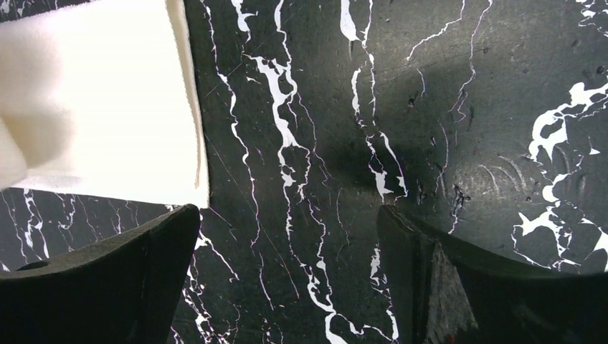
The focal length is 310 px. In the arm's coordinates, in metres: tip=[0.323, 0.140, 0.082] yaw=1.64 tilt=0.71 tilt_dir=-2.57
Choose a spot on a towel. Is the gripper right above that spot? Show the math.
Towel: at (102, 122)
Where the gripper would land: (328, 175)
Offset right in the picture ≈ -0.198 m
Offset up in the picture ≈ 0.030 m
Picture right, in the arm's axes = (cos(yaw), sin(yaw)) = (cos(1.64), sin(1.64)) = (-0.069, 0.998)
Picture up, in the arm's axes = (-sin(yaw), cos(yaw)) = (-0.998, -0.069)
Move = offset right × picture right + offset up × picture up = -0.198 × (-0.069, 0.998) + 0.030 × (-0.998, -0.069) = (-0.016, -0.200) m
Goal = tip + move = (0.323, 0.140) + (-0.016, -0.200) = (0.307, -0.060) m
Length of the move = √((-0.016)² + (-0.200)²) = 0.201 m
Lined up (within 0.02 m)? 0.201 ≥ 0.02, so no
